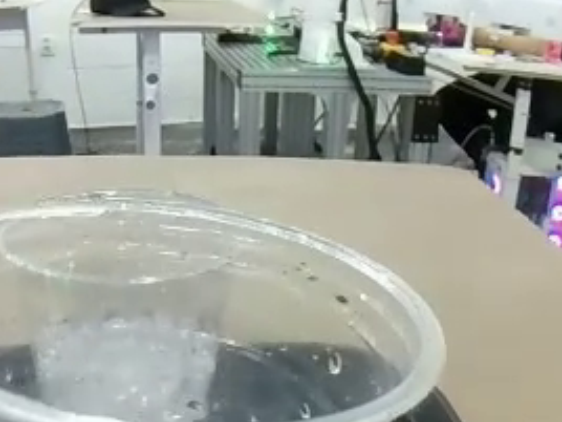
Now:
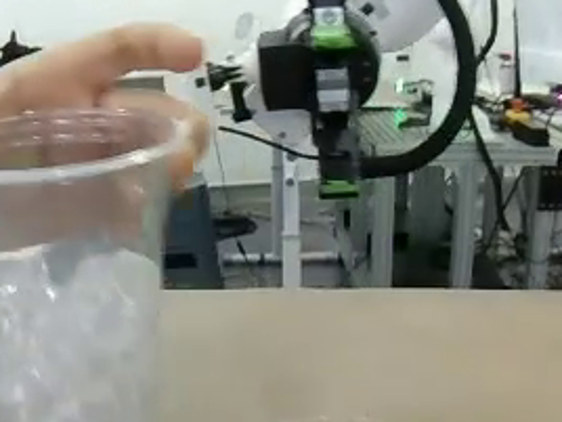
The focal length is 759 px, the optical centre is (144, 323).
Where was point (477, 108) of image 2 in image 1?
[350, 36]
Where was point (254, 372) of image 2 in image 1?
hidden
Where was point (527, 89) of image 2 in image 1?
[404, 25]
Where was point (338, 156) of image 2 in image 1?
out of view
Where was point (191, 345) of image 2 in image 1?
out of view
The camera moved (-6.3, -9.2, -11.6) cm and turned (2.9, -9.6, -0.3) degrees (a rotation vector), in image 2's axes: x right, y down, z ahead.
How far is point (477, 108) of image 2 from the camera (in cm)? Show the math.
Match in image 1: (350, 36)
Lens distortion: too large to triangulate
Depth by eye: about 238.8 cm
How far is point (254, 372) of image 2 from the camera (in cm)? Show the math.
Match in image 1: hidden, so can't triangulate
Depth by eye: about 69.4 cm
